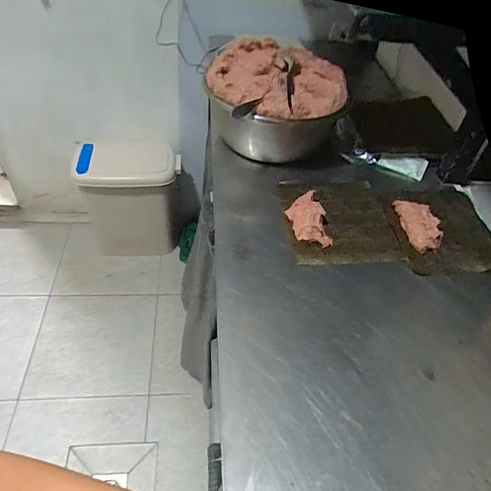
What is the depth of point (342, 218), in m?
0.696
